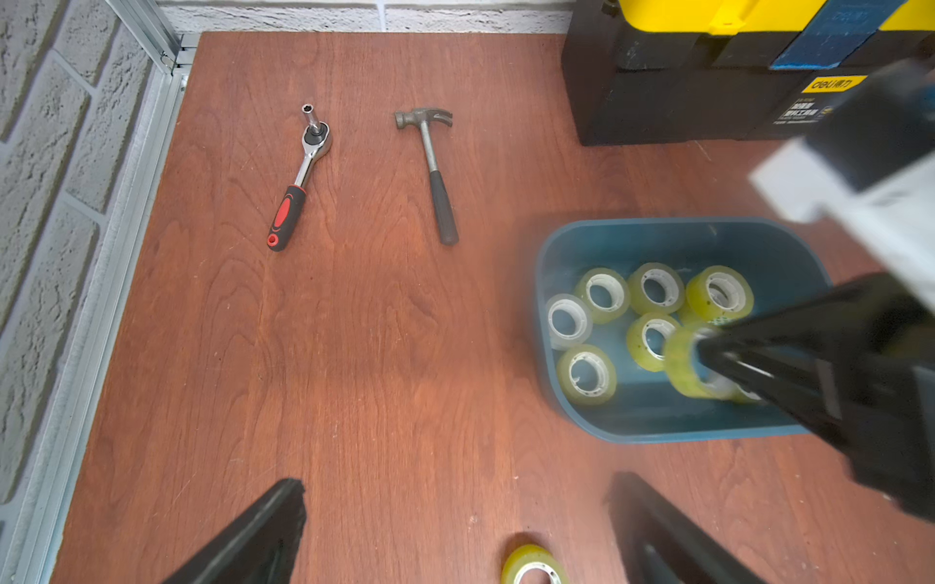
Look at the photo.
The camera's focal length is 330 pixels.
**Question:** What is the two-direction offset between the gripper axis and the hammer, in cm? Number only. Positive means left and down.
**Answer:** [4.7, -9.4]

**Question:** Is the red-handled ratchet wrench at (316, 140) at a distance of less than 28 cm from the tips of the gripper fingers? Yes or no?
**Answer:** no

**Question:** I need the approach-axis distance from the fingertips to the hammer. [cm] Number only.
**Answer:** 36.7

